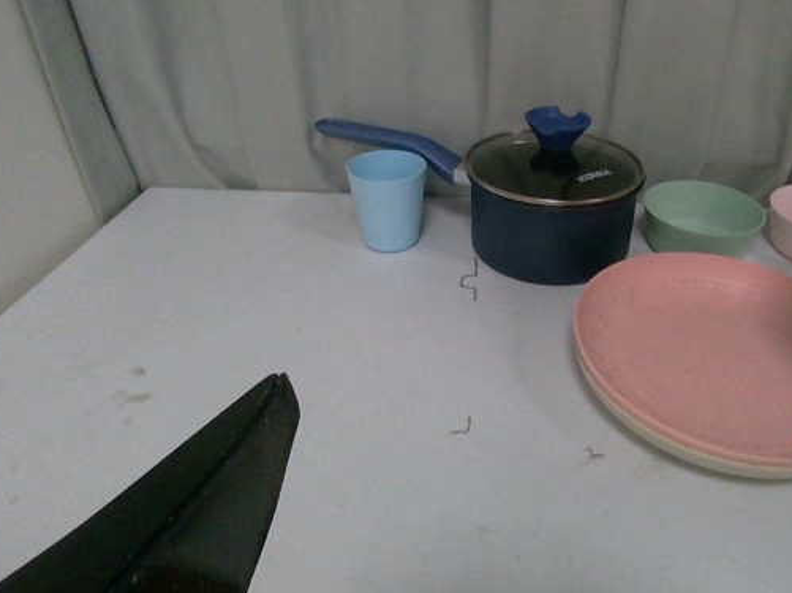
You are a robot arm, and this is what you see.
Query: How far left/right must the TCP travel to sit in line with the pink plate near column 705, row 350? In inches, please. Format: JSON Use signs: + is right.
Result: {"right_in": 6.6}
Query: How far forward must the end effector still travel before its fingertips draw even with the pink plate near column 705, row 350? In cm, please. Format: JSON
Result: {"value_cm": 31.0}
